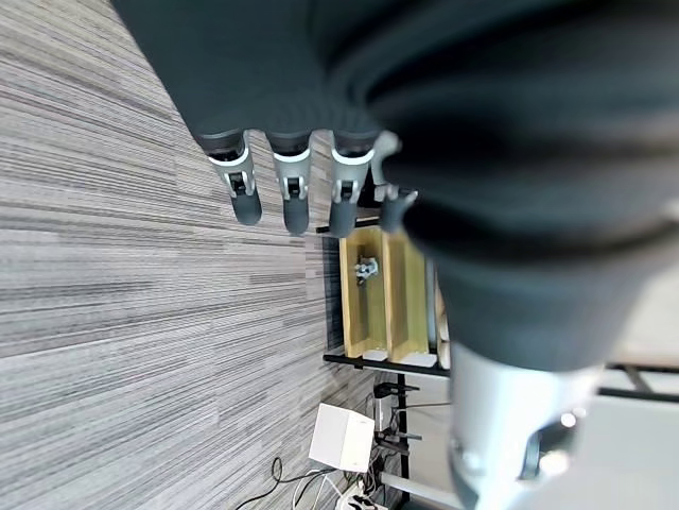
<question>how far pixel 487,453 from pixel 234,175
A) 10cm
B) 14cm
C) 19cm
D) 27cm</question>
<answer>B</answer>
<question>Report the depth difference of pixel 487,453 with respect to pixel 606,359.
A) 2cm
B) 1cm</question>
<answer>A</answer>
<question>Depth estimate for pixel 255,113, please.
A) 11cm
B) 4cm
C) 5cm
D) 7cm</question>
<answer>D</answer>
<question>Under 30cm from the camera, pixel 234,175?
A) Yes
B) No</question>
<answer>A</answer>
